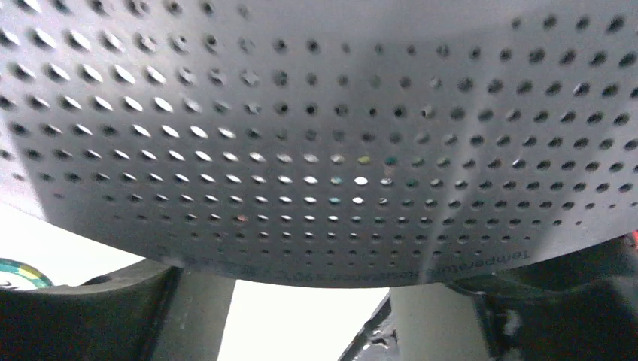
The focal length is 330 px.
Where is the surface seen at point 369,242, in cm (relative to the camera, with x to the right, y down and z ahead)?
(1.0, 1.4, 7.0)

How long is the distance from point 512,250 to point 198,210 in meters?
0.068

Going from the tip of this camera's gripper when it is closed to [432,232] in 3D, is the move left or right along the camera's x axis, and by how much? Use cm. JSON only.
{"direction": "right", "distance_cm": 2.9}

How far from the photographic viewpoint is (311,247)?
71 millimetres

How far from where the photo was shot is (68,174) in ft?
0.199

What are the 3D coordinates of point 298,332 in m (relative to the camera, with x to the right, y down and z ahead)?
(-0.017, 0.099, 0.209)

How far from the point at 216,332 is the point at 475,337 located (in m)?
0.086

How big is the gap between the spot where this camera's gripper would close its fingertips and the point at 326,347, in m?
0.120

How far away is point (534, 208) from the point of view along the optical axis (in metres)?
0.066

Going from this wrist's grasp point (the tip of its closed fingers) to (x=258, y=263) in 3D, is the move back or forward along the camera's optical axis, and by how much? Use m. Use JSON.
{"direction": "back", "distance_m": 0.076}

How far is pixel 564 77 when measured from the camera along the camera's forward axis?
2.06 inches

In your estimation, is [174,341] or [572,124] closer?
[572,124]

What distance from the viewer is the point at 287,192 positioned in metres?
0.063

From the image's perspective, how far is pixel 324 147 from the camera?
5.8 cm

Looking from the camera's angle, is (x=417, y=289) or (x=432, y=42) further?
(x=417, y=289)

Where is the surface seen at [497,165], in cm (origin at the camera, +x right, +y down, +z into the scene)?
(3.2, -0.2, 6.1)

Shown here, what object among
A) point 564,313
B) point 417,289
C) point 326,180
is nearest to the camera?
point 564,313

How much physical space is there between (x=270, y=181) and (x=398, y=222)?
28mm

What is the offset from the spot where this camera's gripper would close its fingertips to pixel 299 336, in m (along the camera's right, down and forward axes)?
(-0.011, 0.084, 0.063)

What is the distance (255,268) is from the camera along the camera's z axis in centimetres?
7.5

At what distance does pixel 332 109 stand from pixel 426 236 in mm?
35

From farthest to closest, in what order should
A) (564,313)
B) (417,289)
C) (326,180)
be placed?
1. (417,289)
2. (326,180)
3. (564,313)

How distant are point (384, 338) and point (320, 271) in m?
0.167

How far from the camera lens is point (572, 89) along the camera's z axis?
5.3cm

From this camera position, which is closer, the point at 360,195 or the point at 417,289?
the point at 360,195

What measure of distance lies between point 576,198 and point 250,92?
66mm

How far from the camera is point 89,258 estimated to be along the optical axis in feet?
0.539
